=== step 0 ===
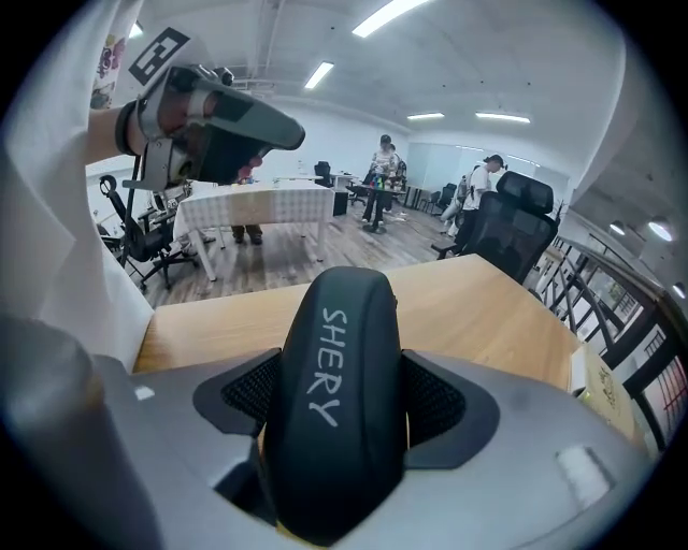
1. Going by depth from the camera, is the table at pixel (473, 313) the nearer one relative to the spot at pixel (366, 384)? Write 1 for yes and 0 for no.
0
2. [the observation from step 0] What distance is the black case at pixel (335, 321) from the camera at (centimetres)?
8 centimeters.
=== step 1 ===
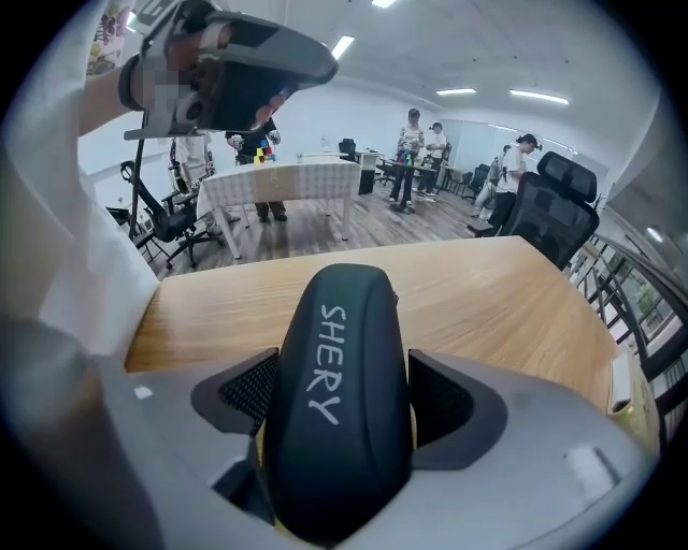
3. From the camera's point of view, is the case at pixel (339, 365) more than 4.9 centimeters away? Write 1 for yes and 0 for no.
1
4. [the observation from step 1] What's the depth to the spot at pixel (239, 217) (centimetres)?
212 centimeters.
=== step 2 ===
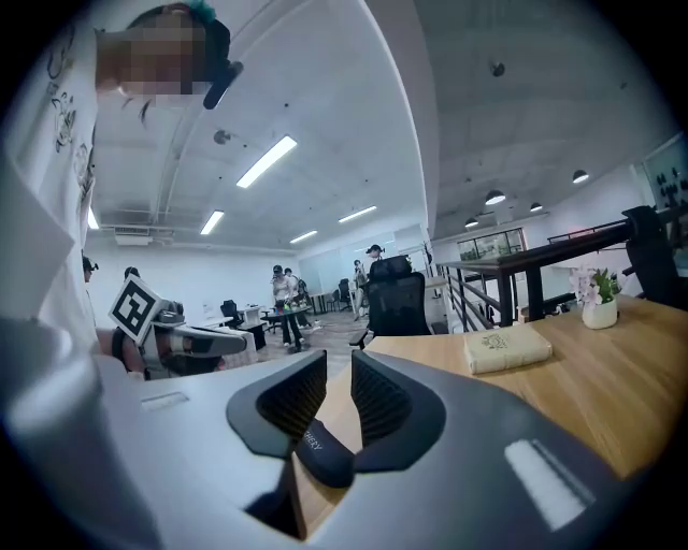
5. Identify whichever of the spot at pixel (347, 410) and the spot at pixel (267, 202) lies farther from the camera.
The spot at pixel (267, 202).
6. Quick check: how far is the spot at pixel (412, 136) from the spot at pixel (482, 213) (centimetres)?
500 centimeters.
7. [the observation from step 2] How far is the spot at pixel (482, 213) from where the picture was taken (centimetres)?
518 centimeters.
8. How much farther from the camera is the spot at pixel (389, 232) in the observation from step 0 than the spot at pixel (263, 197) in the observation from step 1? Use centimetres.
174 centimeters.
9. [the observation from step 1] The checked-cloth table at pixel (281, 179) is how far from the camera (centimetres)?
108 centimeters.
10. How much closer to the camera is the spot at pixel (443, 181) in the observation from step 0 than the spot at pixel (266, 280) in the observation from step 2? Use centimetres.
179 centimeters.
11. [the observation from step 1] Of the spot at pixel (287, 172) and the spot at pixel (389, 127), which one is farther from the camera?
The spot at pixel (389, 127).
